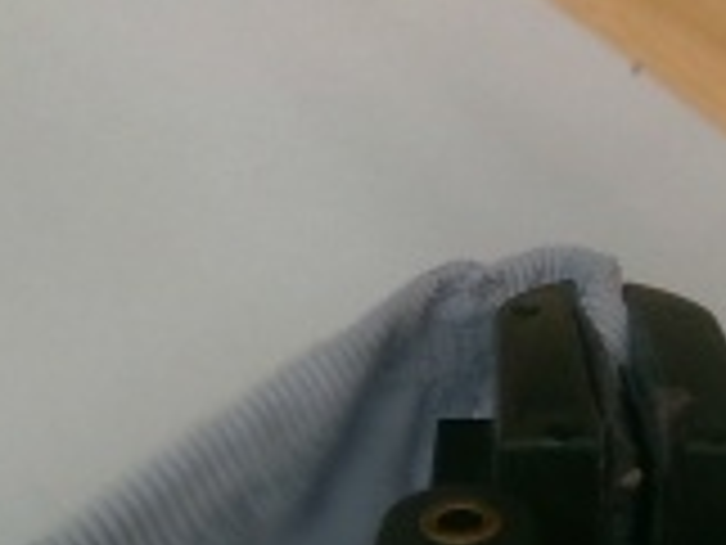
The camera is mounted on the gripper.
Checking: how far is pixel [187, 439] from my camera right now?
Options: 20cm | 38cm
20cm
Is the blue knit at [290, 502] at less than 30cm from the camera?
Options: No | Yes
Yes
Going by depth from the camera, is pixel [340, 277] the nearer one relative to pixel [710, 47]?
Options: No | Yes
Yes
camera to pixel [96, 168] distance pls
Options: 74cm | 44cm | 26cm
26cm
